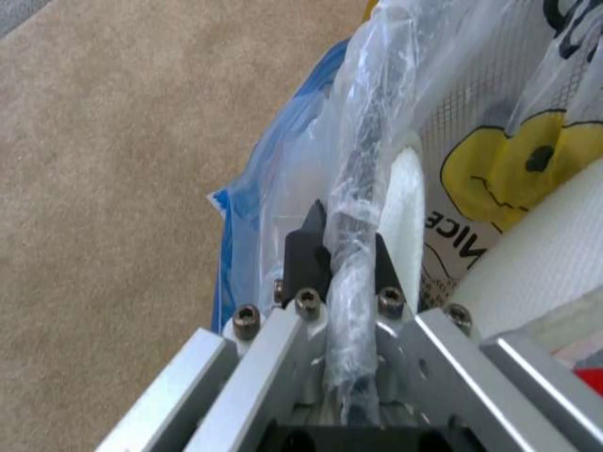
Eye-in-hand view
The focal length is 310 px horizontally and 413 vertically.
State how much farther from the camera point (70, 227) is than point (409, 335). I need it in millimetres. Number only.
331

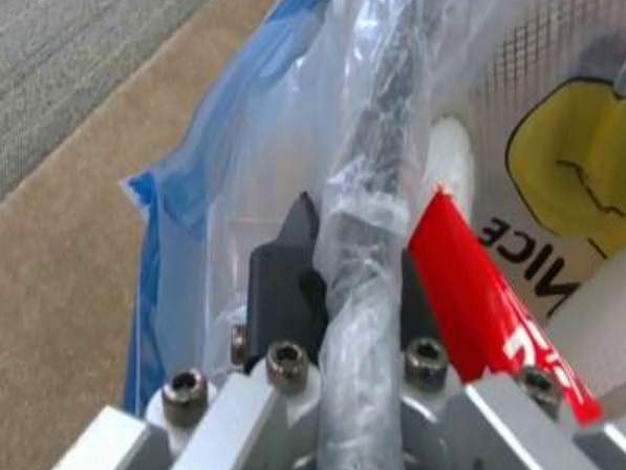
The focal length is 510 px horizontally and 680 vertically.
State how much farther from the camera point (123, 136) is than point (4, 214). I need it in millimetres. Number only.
90

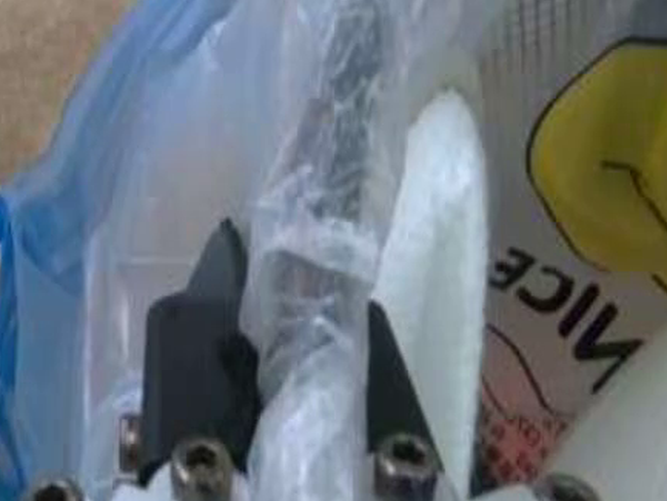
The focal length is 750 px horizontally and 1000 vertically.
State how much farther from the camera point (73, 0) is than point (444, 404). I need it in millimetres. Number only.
421

